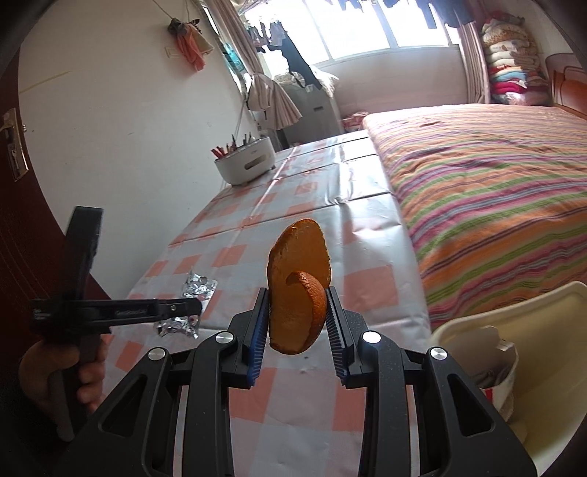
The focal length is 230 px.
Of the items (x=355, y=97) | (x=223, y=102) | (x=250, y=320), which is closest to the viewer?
(x=250, y=320)

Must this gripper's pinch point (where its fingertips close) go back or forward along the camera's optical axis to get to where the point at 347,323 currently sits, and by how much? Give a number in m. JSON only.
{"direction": "back", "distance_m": 0.041}

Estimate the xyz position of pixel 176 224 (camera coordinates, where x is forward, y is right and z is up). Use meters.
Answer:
(0.828, -0.483, 0.063)

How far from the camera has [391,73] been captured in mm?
1816

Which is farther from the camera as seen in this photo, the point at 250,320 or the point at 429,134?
the point at 429,134

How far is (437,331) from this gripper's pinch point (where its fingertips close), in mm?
117

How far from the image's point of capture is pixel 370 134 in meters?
0.797

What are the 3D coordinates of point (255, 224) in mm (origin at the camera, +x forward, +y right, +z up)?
(450, -79, 32)

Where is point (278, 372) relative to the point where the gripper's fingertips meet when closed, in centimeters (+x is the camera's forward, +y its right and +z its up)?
(4.7, -1.6, -8.1)

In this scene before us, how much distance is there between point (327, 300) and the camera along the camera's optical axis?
108mm

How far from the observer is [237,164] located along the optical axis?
0.698 meters

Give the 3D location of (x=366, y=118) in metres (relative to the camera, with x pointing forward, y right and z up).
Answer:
(1.208, 0.443, 0.758)

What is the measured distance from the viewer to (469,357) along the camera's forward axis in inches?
4.92

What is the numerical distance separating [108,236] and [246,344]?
0.743 m

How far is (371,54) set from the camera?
174.1 centimetres

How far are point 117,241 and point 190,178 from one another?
0.468 m

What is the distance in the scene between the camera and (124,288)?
0.572 m

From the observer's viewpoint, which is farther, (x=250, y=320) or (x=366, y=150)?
(x=366, y=150)

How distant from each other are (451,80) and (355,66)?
3.815ft

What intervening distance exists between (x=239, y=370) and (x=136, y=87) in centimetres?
109.4

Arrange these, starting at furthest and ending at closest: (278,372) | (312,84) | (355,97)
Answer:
1. (355,97)
2. (312,84)
3. (278,372)

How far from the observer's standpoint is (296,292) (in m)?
0.108

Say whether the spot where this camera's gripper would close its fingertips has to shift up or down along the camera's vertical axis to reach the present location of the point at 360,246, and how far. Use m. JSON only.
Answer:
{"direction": "up", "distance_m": 0.029}

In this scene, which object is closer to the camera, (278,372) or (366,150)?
(278,372)

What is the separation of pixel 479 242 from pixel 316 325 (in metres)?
0.235

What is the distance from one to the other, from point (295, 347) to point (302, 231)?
65mm

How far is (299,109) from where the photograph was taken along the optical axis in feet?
5.980
